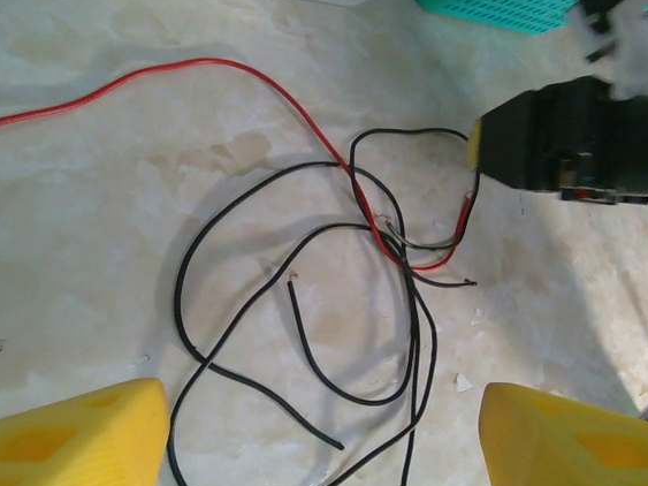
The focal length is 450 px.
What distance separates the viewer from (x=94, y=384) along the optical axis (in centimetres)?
19.9

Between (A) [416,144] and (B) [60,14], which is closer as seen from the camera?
(B) [60,14]

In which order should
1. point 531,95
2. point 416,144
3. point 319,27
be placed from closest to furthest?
point 531,95 → point 319,27 → point 416,144

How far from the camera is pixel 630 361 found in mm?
452

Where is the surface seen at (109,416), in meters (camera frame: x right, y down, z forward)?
(-0.035, 0.029, 0.074)

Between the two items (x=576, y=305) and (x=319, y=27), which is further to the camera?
(x=576, y=305)

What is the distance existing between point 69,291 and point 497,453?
0.189m

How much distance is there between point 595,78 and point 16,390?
315mm

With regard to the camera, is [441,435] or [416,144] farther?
[416,144]

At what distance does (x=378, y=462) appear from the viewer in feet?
0.877

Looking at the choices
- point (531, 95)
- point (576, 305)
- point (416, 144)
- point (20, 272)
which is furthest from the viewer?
point (576, 305)

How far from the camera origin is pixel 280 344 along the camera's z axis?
252 millimetres

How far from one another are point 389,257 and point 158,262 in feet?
0.499

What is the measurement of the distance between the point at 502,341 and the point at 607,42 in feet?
0.709

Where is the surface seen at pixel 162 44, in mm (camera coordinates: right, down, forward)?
(-93, -114, 257)

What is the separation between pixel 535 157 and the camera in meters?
0.273

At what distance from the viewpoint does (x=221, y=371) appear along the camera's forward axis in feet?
0.752

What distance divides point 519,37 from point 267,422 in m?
0.474

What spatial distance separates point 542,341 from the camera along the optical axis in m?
0.381

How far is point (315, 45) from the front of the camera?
0.321 metres

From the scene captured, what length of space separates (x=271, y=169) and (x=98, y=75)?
0.344ft

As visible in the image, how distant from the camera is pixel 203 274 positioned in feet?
0.780

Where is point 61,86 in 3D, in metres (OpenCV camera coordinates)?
(-0.130, -0.077, 0.221)
